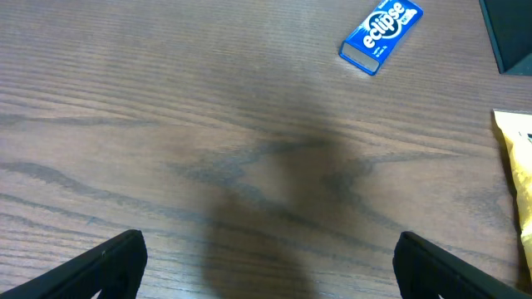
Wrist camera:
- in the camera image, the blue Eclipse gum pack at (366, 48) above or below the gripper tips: above
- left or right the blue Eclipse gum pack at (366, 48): right
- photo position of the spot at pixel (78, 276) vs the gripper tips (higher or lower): lower
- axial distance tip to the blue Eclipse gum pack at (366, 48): 17.0 centimetres
